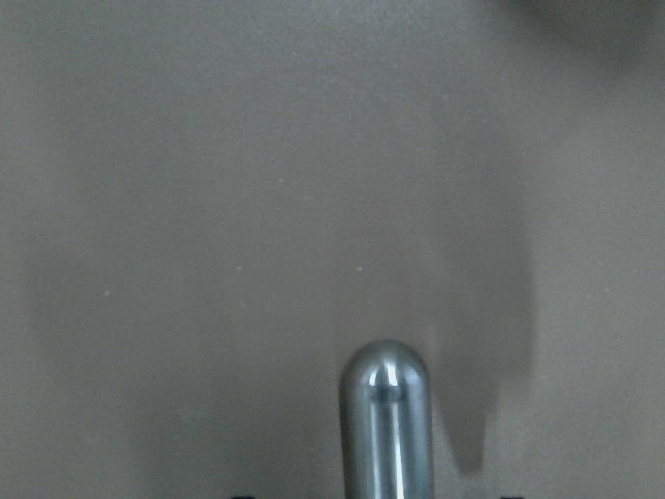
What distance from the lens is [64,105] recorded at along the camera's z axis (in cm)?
13.4

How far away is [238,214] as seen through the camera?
142 millimetres

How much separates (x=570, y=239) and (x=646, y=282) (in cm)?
3.0

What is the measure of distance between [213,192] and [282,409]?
0.232ft

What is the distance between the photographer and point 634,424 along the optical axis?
0.161 meters

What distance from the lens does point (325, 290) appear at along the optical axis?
0.482 ft

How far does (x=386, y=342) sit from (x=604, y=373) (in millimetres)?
74

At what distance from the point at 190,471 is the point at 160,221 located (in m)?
0.081

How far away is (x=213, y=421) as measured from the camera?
5.99 inches

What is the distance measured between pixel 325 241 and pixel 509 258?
57mm

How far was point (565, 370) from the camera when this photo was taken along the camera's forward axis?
15.6 centimetres

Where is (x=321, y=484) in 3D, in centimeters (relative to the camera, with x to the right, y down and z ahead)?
(-0.4, 7.8, 15.8)

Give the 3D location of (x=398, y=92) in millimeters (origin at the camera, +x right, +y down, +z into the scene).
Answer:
(19, -45, 139)

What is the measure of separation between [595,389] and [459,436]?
0.047 m

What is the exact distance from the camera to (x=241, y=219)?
14.2 cm

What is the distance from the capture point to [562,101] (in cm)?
14.2

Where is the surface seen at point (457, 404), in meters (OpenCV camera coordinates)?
(0.040, 0.051, 0.156)

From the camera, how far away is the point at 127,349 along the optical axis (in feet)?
0.482
